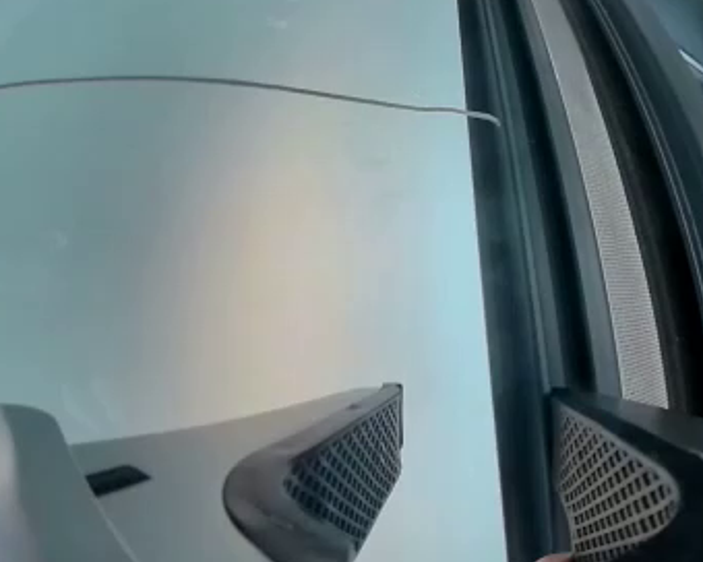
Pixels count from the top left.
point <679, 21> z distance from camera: 228 millimetres.
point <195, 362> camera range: 196 millimetres.
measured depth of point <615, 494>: 54 millimetres.
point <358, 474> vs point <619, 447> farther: Point <358, 474>.
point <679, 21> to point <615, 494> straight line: 744 millimetres.
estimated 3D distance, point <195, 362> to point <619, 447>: 210 millimetres.
